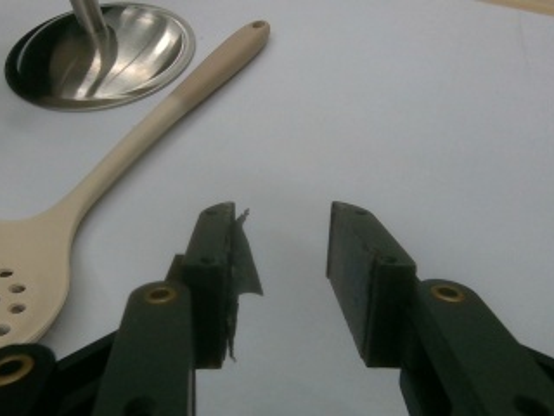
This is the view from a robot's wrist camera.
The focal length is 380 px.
Query: Does the camera see the spot at x=471, y=203 from a shorter distance than the spot at x=205, y=279? Return JSON.
Result: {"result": false}
Query: What depth does the camera see the spot at x=201, y=21 at? (in mm) Return JSON.
Result: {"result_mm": 319}
Query: is the spot at x=366, y=385 further away than 400 mm from cam
Return JSON.
Result: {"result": false}
